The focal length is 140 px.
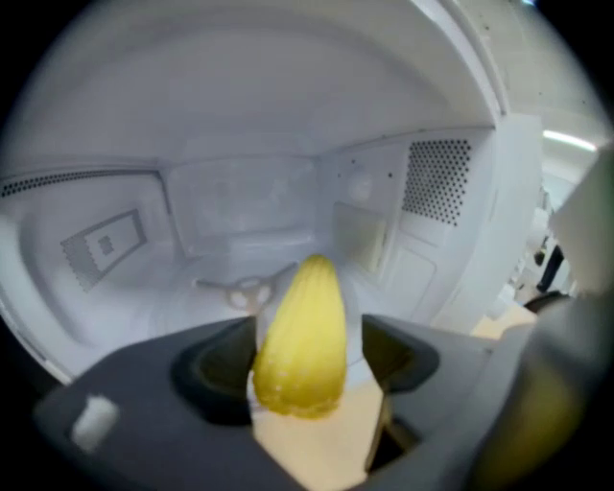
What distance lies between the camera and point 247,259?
23.3cm

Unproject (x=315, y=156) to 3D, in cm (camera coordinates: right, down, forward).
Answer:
(1.3, -16.0, 23.8)

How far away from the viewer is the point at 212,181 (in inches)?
8.38

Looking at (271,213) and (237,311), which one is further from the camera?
(271,213)

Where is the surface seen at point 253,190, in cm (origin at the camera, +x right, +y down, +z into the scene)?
(-9.8, -9.9, 24.4)

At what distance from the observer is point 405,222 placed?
108mm

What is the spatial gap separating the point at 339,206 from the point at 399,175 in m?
0.107

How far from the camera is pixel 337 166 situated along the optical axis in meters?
0.194

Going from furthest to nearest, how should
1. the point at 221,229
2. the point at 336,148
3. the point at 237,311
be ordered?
the point at 221,229, the point at 336,148, the point at 237,311

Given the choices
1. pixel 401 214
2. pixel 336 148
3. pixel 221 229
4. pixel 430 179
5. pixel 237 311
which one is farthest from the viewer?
pixel 221 229

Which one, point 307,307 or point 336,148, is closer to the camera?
point 307,307

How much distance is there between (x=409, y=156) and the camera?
90 mm

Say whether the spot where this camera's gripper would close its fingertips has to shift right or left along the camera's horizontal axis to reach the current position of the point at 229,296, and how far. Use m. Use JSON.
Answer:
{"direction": "left", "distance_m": 0.103}

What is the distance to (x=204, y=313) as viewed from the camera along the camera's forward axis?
13.1cm

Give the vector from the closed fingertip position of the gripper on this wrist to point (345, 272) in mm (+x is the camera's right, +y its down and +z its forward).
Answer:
(45, -15, 86)

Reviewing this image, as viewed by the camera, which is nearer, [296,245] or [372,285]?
[372,285]

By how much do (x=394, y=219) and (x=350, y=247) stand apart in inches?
3.22

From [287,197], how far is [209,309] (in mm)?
222

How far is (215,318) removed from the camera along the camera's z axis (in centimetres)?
12.6

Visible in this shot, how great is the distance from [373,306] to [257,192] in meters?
0.253

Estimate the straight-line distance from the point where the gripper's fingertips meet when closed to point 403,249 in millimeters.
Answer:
90

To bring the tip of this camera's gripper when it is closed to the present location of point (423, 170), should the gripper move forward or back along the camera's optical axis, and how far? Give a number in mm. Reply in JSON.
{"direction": "back", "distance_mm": 28}

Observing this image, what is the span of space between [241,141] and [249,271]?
18.7cm

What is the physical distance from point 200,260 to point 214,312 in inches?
5.41

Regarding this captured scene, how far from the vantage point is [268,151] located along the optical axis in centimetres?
20.7

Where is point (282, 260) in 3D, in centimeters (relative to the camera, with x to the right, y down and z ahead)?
(-4.2, 2.5, 23.6)

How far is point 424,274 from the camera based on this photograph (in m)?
0.095
